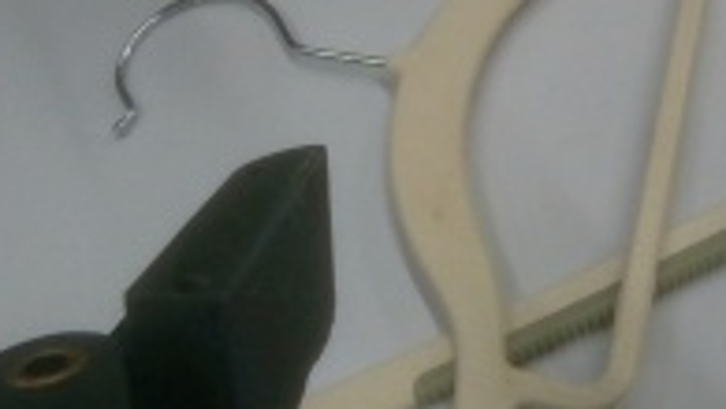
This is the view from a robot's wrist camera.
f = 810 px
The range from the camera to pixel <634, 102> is 7.7 in.
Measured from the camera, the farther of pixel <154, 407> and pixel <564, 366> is pixel <564, 366>.
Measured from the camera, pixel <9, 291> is 8.2 in away.
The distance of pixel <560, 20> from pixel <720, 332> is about 3.7 in.
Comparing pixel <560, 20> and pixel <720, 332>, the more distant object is pixel <560, 20>.
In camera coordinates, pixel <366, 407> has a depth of 6.8 in.
